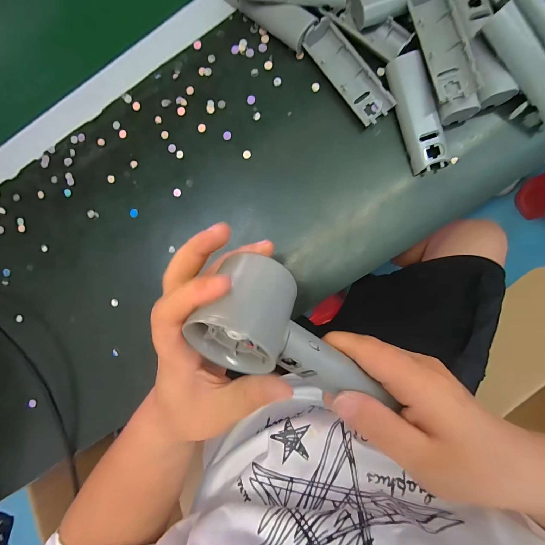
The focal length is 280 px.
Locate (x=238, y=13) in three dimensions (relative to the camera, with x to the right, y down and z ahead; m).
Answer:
(-0.036, -0.270, 0.295)

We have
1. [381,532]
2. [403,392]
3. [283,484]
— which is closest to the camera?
[403,392]

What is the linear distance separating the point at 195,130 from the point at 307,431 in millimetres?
329

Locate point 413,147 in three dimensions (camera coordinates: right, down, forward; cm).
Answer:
(13.2, -11.7, 26.4)

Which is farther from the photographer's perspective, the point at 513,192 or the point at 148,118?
the point at 513,192

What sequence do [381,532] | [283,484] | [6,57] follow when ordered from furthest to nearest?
1. [6,57]
2. [283,484]
3. [381,532]

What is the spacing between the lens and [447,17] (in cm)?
24.9

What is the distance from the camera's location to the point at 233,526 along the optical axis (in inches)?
9.08

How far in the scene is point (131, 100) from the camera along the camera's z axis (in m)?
0.306

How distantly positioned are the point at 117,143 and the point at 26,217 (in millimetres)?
135

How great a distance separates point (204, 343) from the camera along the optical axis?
6.79 inches

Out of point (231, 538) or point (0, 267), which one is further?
point (0, 267)

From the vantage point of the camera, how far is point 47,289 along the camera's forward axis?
31.7 cm

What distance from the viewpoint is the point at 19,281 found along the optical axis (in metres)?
0.320

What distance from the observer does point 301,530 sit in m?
0.215

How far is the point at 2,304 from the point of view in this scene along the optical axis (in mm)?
318

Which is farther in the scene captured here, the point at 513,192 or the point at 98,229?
the point at 513,192

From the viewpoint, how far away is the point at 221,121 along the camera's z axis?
0.965ft

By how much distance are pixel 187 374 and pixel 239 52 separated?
0.315 m

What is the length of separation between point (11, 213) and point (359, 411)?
0.411 metres

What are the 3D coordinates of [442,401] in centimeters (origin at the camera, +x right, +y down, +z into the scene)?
(9.7, 7.4, 16.2)

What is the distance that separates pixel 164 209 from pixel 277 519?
0.979 ft

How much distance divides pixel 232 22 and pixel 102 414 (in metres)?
0.444
